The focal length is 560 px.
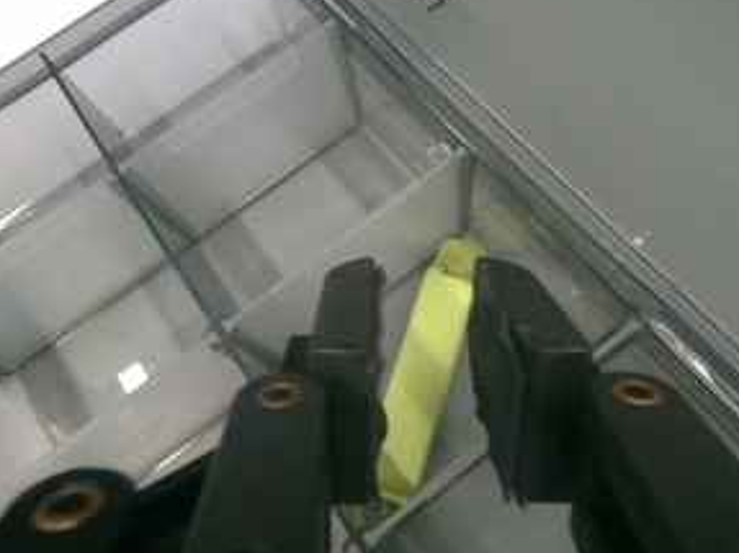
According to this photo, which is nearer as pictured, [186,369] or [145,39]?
[186,369]

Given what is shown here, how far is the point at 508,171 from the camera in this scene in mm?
117

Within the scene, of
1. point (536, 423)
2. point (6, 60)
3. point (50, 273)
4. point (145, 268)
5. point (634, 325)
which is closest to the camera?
point (536, 423)

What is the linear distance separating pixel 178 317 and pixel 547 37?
0.137m

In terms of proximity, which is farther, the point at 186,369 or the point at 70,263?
the point at 70,263

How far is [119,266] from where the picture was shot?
153 millimetres

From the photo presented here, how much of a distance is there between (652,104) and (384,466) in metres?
0.123

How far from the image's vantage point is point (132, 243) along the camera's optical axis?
0.149 meters

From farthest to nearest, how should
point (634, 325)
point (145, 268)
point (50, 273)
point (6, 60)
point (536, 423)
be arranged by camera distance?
1. point (6, 60)
2. point (145, 268)
3. point (50, 273)
4. point (634, 325)
5. point (536, 423)

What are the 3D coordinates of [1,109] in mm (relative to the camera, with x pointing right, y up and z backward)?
(-97, 44, -147)

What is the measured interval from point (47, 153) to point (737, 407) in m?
0.188

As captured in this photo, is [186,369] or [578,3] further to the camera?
[578,3]

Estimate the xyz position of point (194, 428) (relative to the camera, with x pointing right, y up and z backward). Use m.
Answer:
(-0.043, -0.037, -0.137)

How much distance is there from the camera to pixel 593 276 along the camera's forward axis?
0.106 m

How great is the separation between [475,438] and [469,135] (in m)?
0.074

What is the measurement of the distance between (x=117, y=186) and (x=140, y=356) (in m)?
0.051

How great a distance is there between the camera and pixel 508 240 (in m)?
0.147

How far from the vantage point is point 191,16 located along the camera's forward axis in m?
0.159

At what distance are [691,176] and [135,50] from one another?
0.156 metres

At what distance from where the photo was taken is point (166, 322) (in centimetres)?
15.9

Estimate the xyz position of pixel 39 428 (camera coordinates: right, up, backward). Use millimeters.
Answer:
(-90, -42, -153)

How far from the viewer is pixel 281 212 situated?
6.53 inches

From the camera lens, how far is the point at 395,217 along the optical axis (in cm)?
12.0
